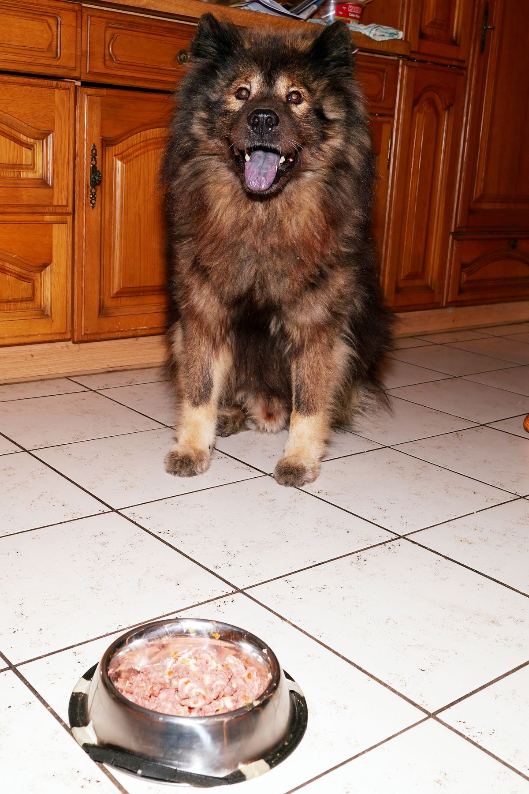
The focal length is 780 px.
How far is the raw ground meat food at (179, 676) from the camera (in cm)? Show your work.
Endpoints: (108, 676), (271, 676)
Real size ≈ 24.9 cm
Apparent size = 271 - 108 = 163 px
Depth = focal length · real size / apparent size = 780 · 24.9 / 163 = 119.2 cm
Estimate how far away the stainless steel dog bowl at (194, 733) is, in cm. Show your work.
Endpoints: (68, 705), (306, 705)
Real size ≈ 33.1 cm
Apparent size = 306 - 68 = 238 px
Depth = focal length · real size / apparent size = 780 · 33.1 / 238 = 108.5 cm
